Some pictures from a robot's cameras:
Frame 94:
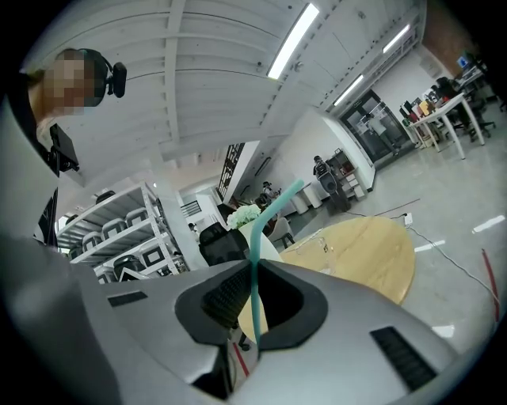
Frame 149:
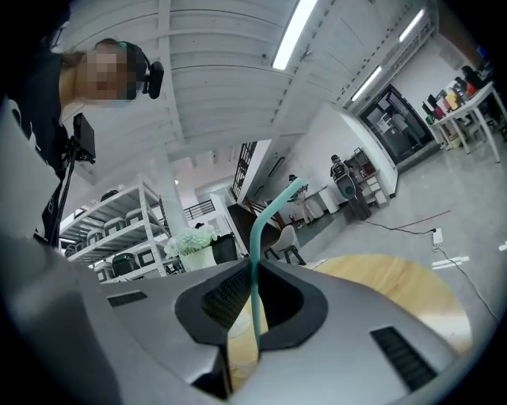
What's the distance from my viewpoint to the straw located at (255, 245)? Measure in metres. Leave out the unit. 0.10
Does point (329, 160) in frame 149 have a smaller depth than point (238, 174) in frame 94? yes
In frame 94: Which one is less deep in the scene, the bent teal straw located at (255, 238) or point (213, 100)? bent teal straw located at (255, 238)
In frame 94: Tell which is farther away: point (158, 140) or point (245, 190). point (245, 190)
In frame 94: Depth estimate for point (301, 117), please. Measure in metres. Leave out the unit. 3.08
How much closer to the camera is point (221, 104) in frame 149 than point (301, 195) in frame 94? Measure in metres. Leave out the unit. 2.36
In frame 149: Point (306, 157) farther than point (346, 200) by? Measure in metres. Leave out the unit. 0.73
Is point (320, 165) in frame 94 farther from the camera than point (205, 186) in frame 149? no
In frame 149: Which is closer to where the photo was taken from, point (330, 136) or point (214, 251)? point (214, 251)
